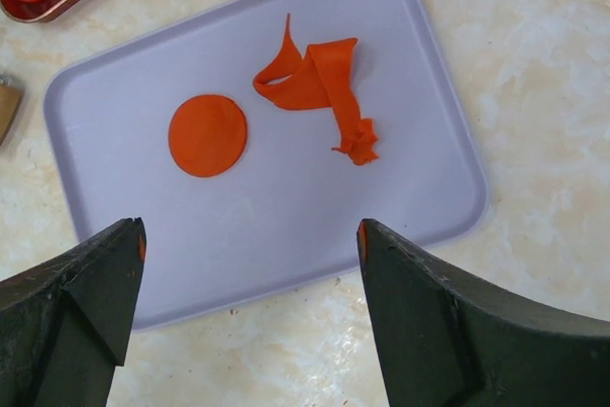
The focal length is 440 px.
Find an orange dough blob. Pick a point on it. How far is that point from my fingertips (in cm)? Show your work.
Where the fingertips would meet: at (248, 228), depth ≈ 14.9 cm
Orange dough blob: at (207, 133), depth ≈ 34.2 cm
Ahead = object depth - fingertip depth = 34.2 - 14.9 = 19.3 cm
Right of the fingertips ≈ -3.7 cm
Down from the fingertips ≈ -4.7 cm
Total distance = sqrt(ahead^2 + right^2 + down^2) = sqrt(19.3^2 + (-3.7)^2 + (-4.7)^2) = 20.2 cm
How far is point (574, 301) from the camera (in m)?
0.300
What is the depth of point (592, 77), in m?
0.305
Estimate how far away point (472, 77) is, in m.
0.318
